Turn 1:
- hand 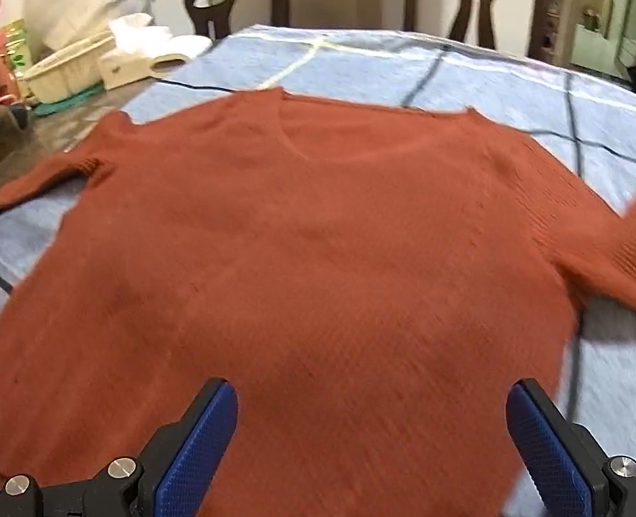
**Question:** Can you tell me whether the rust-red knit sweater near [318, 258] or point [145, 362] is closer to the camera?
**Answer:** Point [145, 362]

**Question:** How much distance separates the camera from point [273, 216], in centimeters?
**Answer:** 24.7 centimeters

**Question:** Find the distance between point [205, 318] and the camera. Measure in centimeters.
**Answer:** 18.0 centimeters

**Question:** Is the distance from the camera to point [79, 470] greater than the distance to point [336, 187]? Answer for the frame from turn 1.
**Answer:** No

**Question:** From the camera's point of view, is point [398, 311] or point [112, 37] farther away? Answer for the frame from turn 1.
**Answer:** Point [112, 37]

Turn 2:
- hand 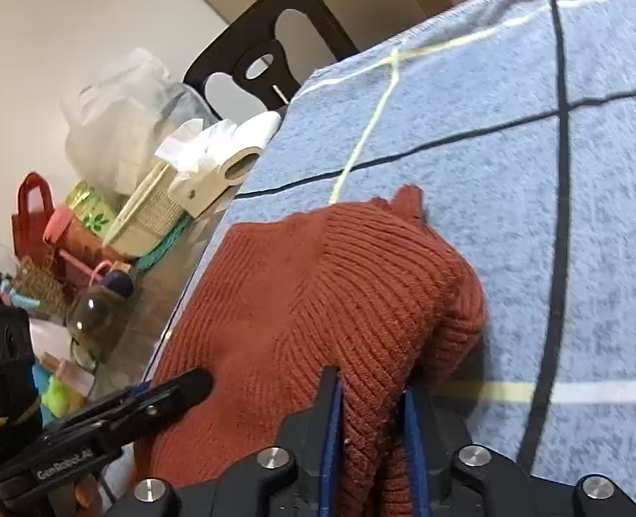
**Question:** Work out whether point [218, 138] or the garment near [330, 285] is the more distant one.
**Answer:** Point [218, 138]

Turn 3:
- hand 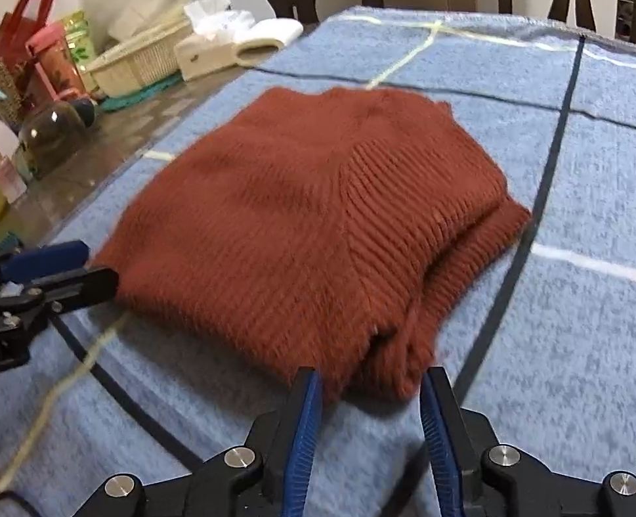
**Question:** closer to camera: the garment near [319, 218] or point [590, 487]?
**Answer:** Point [590, 487]

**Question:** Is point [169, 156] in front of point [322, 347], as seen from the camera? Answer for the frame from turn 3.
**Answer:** No

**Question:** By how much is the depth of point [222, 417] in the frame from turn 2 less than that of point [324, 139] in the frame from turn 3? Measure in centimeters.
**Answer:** 4.7 centimeters

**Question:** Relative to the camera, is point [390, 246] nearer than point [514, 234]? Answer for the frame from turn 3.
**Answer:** Yes

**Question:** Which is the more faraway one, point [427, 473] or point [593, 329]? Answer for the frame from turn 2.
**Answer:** Point [593, 329]

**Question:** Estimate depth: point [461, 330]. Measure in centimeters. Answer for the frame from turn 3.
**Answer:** 15.2 centimeters

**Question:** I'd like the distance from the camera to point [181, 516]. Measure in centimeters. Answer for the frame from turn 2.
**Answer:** 6.8 centimeters

